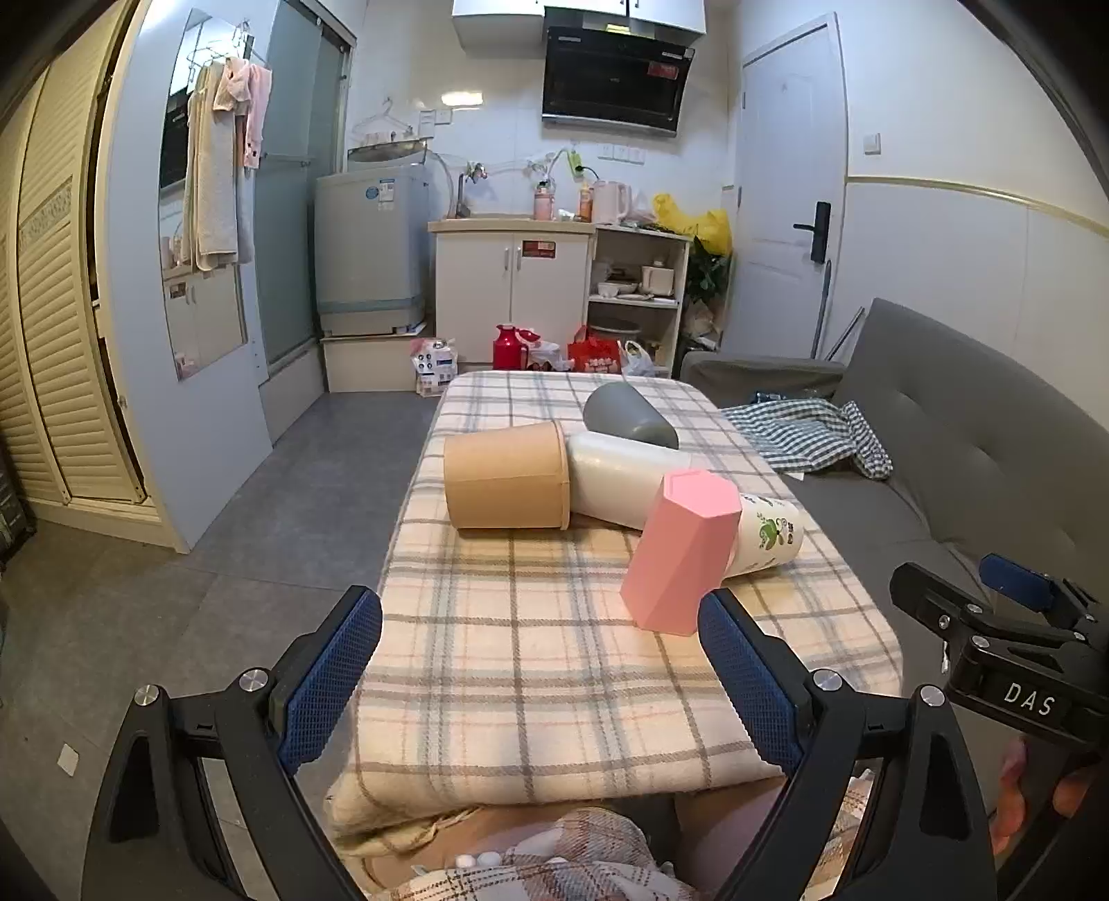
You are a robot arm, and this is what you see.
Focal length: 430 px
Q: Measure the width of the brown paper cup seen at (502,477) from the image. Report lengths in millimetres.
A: 87 mm
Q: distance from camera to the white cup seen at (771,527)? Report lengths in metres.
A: 0.271 m
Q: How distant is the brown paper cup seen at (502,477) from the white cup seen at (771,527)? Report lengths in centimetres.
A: 19.5 cm
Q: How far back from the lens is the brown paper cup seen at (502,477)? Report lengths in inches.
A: 11.6 in
